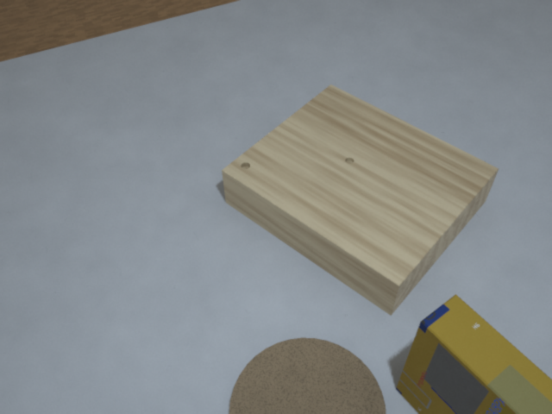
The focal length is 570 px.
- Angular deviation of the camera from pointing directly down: 40°
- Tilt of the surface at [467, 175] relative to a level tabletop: 0°
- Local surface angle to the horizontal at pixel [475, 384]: 90°
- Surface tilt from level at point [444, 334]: 1°
